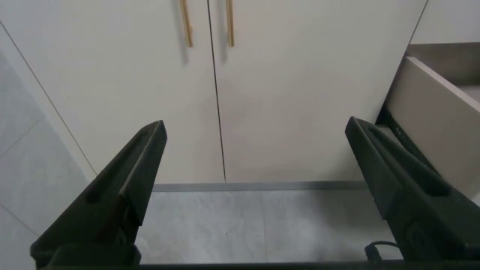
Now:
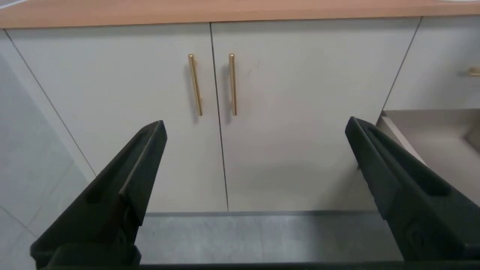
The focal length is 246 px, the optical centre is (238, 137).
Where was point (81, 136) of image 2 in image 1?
[52, 82]
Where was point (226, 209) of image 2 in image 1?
[224, 180]
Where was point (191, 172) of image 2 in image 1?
[182, 131]
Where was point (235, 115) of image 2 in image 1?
[231, 47]
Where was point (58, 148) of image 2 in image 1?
[25, 97]
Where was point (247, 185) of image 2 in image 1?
[247, 148]
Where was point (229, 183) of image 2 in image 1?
[227, 145]
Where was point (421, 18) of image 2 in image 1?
out of view
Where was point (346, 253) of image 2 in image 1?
[359, 229]
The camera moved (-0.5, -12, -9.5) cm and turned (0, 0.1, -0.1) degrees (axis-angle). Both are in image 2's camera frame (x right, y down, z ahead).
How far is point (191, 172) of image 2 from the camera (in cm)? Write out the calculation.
Match in image 1: (182, 131)
Lens distortion: small
With the camera's turn undone = (182, 131) rotated by (0, -0.1, 0.1) degrees = (182, 131)
Parallax in y = 131 - 172 = -41 px
Pixels from centre = 131 - 137 = -6 px
Depth = (focal length · move down - pixels from centre · move ahead) / parallax = (246 · (-12) - (-6) · (-9.5)) / (-41) = (-2952 - 57) / (-41) = -3009 / (-41) = 73.4 cm
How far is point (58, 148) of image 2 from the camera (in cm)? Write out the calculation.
Match in image 1: (25, 97)
Lens distortion: small
With the camera's turn undone = (25, 97) rotated by (0, -0.1, 0.1) degrees = (24, 97)
Parallax in y = 97 - 148 = -51 px
Pixels from centre = 97 - 137 = -40 px
Depth = (focal length · move down - pixels from centre · move ahead) / parallax = (246 · (-12) - (-40) · (-9.5)) / (-51) = (-2952 - 380) / (-51) = -3332 / (-51) = 65.3 cm
